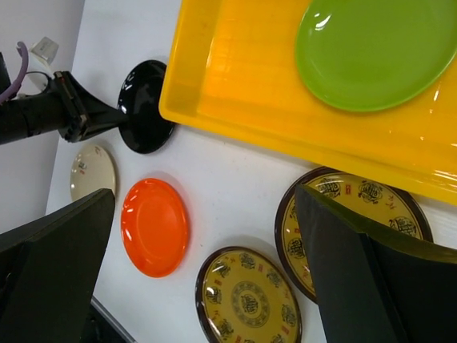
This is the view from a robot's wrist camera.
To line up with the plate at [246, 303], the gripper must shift right.
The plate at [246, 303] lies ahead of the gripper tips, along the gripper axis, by 2.7 centimeters.
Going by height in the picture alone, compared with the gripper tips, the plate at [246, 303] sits lower.
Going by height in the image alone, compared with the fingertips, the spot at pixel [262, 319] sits lower.
